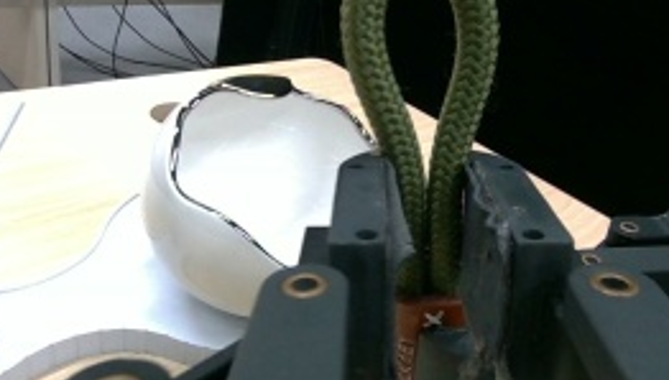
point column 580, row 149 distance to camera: 99.5 cm
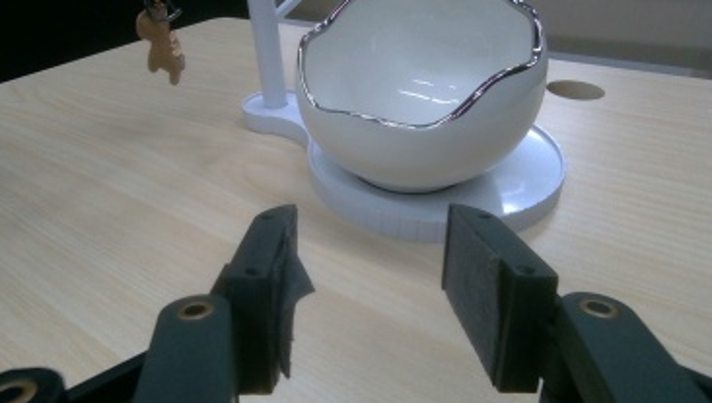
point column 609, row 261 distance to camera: 22.1 cm
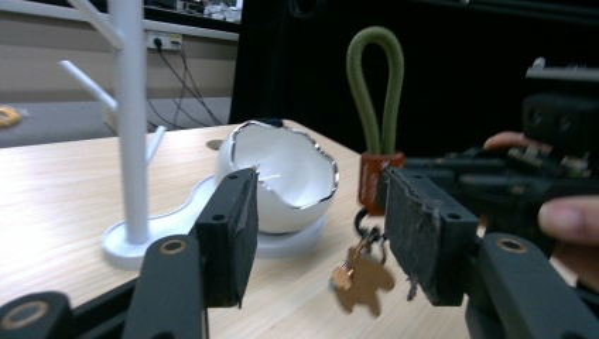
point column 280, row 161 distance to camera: 38.9 cm
